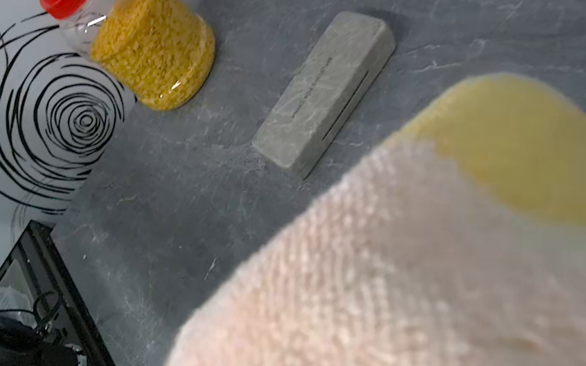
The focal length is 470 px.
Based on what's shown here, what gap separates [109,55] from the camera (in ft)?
1.82

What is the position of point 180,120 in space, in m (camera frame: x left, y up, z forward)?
(0.158, 0.078, 0.632)

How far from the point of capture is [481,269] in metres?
0.06

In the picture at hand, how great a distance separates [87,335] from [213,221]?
22.1 centimetres

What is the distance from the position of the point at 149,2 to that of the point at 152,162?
0.19 meters

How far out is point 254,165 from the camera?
0.52 meters

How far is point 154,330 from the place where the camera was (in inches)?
19.73

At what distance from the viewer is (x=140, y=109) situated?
27.35 inches

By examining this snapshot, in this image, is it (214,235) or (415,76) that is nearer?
(415,76)

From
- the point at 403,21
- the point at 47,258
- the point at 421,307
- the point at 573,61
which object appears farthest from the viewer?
the point at 47,258

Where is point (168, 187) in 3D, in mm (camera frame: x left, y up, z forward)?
(163, -7, 588)

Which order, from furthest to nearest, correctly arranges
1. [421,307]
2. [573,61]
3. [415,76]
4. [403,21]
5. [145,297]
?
[145,297], [403,21], [415,76], [573,61], [421,307]

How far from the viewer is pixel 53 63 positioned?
67.8 centimetres

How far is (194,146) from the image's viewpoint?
0.59m

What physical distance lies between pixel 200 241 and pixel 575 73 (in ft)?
1.22

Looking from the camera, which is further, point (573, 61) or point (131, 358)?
point (131, 358)

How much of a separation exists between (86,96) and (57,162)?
11.4cm

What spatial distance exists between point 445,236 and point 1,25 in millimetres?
726

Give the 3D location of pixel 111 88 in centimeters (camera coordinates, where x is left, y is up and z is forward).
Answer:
(30.1, 14.4, 74.6)

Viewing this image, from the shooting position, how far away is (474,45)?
1.441ft

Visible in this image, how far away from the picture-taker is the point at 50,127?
70.8cm

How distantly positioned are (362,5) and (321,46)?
0.264 ft
